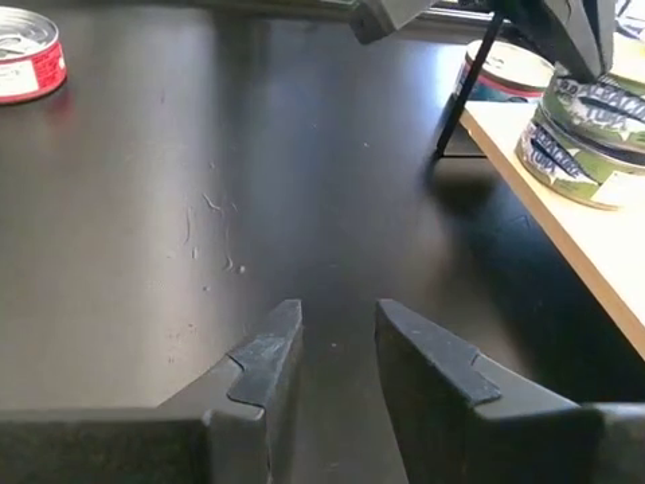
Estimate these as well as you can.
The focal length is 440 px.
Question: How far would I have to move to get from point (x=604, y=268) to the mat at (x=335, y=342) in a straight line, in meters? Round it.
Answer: 0.14

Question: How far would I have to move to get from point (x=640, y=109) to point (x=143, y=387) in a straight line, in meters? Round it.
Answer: 0.27

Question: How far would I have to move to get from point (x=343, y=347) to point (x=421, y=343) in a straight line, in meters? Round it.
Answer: 0.14

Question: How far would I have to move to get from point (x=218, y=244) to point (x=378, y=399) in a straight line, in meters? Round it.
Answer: 0.12

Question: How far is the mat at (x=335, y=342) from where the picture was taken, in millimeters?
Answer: 219

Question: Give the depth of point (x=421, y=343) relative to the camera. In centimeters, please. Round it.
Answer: 8

